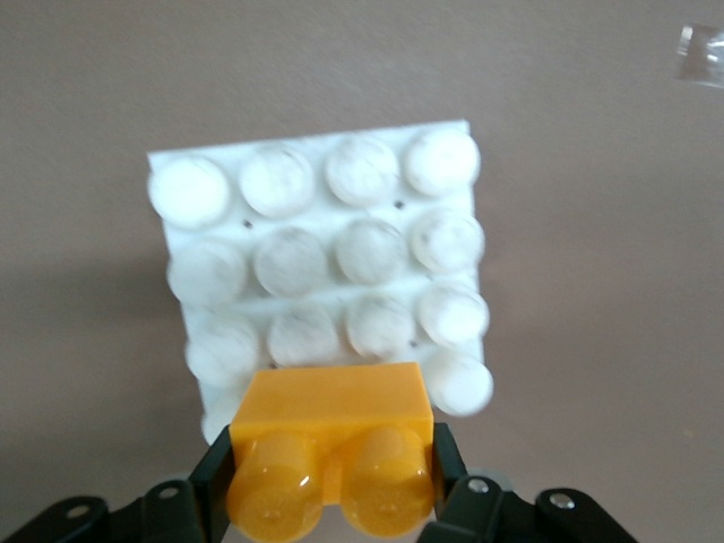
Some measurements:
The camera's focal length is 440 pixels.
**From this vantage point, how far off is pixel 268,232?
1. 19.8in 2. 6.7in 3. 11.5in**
2

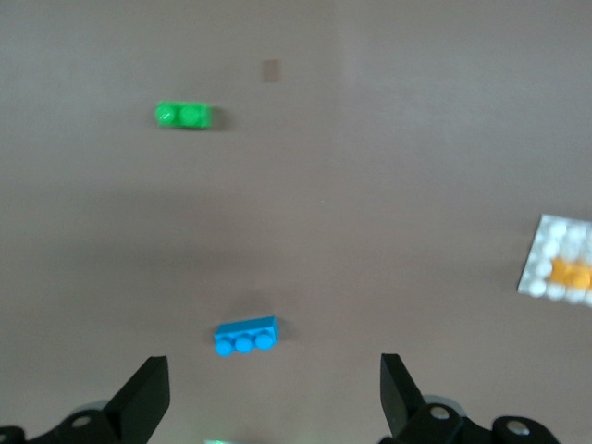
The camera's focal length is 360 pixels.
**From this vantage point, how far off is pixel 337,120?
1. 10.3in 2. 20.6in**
2

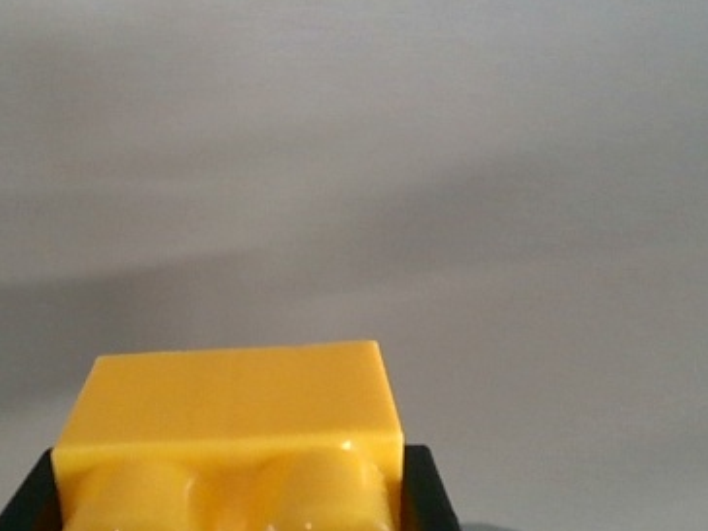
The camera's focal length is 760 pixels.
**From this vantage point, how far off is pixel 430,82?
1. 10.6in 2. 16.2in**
1

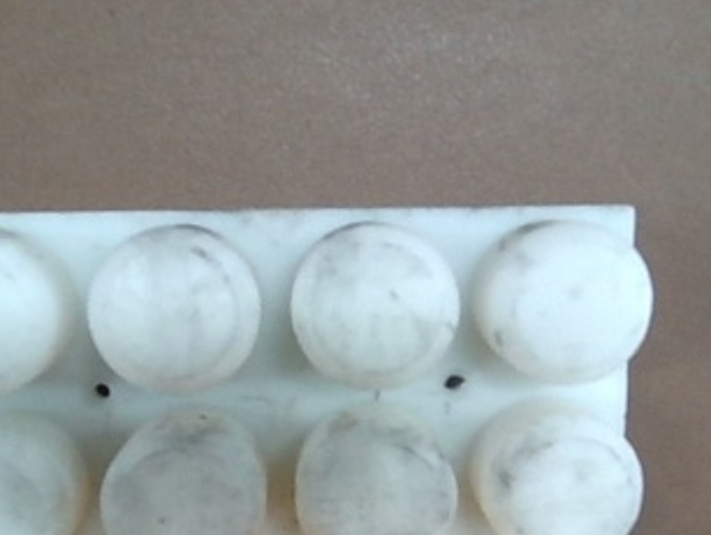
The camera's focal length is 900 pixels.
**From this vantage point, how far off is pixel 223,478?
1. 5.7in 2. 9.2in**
1

